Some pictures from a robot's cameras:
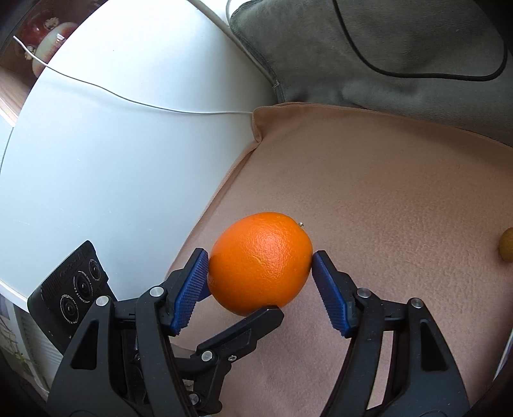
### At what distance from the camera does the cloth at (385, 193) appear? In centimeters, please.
I'd estimate 16.5 centimeters.

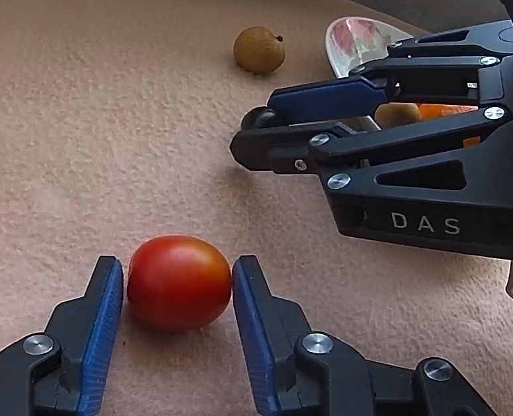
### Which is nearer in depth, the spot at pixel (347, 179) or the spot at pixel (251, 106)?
The spot at pixel (347, 179) is in front.

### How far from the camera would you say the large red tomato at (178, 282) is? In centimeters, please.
Close to 11.2 centimeters.

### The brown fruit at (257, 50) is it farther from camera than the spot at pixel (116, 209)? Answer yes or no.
yes

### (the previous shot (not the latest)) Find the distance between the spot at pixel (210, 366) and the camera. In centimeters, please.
Looks like 7.5 centimeters.

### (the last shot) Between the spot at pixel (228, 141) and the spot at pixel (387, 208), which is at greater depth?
I'd go with the spot at pixel (228, 141).

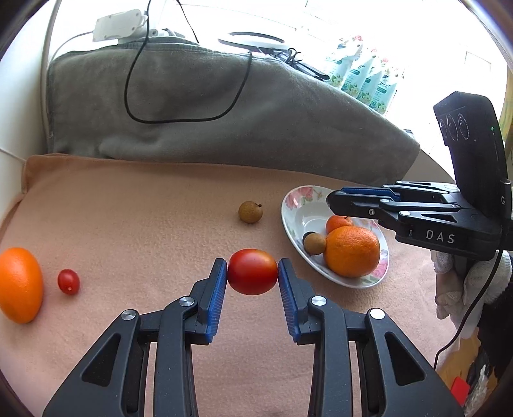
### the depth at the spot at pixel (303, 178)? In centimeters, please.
Around 35.8 centimeters.

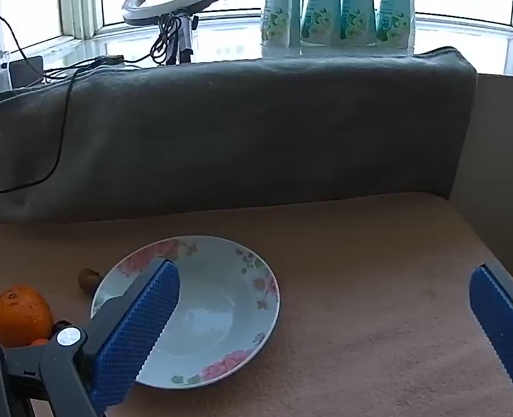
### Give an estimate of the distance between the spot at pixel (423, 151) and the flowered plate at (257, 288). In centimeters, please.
Somewhere around 26.3 centimeters.

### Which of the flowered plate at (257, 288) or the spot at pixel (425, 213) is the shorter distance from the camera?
Should be the flowered plate at (257, 288).

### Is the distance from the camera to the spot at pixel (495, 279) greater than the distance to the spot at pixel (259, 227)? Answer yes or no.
no

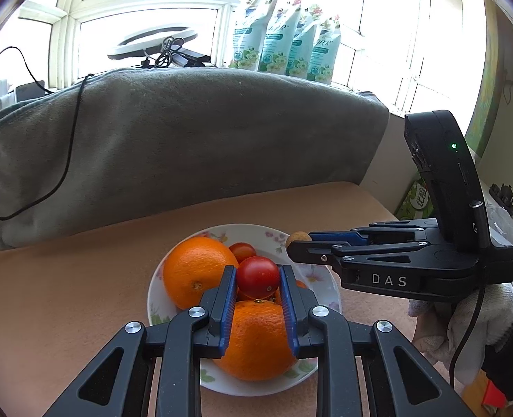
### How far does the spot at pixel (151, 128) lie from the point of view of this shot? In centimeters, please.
I'd estimate 18.3 centimeters.

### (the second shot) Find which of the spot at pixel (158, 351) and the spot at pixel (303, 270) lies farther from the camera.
Probably the spot at pixel (303, 270).

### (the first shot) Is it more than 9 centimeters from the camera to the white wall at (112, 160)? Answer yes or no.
yes

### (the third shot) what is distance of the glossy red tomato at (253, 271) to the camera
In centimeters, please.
The depth is 11.1 centimeters.

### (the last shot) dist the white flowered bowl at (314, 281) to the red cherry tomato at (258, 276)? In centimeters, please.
roughly 12.2 centimeters

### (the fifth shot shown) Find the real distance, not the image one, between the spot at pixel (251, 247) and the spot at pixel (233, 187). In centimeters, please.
Roughly 10.9 centimeters.

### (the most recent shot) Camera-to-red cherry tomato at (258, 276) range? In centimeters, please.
It's roughly 10.5 centimeters from the lens.

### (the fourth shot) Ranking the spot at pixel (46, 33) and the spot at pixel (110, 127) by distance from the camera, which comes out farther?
The spot at pixel (46, 33) is further away.

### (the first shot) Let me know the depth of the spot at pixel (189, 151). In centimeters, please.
Roughly 28.0 centimeters from the viewpoint.

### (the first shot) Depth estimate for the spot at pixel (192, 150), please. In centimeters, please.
It's 28.2 centimeters away.

